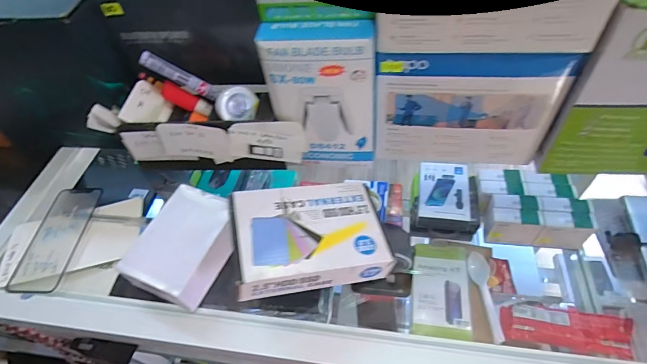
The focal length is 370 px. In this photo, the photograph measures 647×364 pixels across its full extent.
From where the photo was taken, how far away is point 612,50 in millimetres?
304

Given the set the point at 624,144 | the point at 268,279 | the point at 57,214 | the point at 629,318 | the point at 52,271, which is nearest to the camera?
the point at 268,279

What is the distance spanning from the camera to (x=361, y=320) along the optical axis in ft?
1.82

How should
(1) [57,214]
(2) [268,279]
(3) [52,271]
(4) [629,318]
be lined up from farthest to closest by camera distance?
(4) [629,318]
(1) [57,214]
(3) [52,271]
(2) [268,279]

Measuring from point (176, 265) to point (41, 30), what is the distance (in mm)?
293

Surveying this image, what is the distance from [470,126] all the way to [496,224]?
0.26 m

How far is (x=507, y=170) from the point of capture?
64.6 cm

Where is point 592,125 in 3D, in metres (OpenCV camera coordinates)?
(0.266, -0.056, 0.363)

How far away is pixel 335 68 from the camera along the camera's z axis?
0.35m

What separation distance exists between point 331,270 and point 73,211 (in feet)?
1.15

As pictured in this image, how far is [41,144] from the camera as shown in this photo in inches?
21.95

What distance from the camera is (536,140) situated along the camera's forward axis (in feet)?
1.34

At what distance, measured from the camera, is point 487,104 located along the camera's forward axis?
0.38m

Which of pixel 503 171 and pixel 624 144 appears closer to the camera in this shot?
pixel 624 144

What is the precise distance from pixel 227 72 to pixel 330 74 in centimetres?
24.8

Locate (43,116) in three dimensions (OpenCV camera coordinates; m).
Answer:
(-0.386, -0.090, 0.505)

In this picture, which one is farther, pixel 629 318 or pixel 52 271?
pixel 629 318

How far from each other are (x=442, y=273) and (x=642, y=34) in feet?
1.42

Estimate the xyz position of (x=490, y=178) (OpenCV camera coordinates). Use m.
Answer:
(0.293, -0.006, 0.643)

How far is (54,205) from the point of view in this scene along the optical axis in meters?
0.48

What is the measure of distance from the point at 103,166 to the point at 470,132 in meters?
0.56

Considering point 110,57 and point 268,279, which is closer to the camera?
point 268,279

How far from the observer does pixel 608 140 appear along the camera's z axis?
0.38 metres
